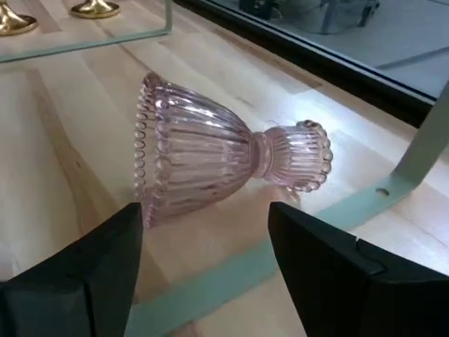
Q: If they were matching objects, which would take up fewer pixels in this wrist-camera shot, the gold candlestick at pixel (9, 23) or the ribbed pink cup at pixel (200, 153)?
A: The gold candlestick.
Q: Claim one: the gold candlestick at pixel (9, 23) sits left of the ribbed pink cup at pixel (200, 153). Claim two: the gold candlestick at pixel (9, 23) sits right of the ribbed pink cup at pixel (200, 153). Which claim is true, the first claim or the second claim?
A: The first claim.
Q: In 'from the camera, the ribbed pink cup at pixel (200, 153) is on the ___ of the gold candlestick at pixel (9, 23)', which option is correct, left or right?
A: Right.
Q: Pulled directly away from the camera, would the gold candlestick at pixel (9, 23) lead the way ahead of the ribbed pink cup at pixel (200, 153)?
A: Yes.
